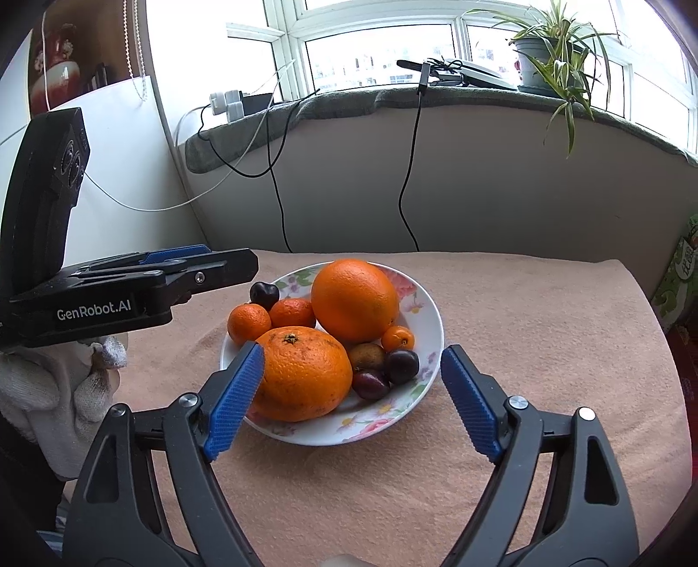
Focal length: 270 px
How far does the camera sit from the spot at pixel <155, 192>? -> Its depth is about 45.0 centimeters.
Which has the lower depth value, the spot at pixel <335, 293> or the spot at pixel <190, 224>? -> Looks like the spot at pixel <335, 293>.
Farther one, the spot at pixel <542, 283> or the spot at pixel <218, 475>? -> The farther one is the spot at pixel <542, 283>.
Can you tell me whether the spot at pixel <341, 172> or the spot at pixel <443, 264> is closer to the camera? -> The spot at pixel <443, 264> is nearer.
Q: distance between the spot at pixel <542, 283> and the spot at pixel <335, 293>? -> It comes to 22.4 centimeters.
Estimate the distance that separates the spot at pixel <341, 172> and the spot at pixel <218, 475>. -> Around 42.5 centimeters, point to point.
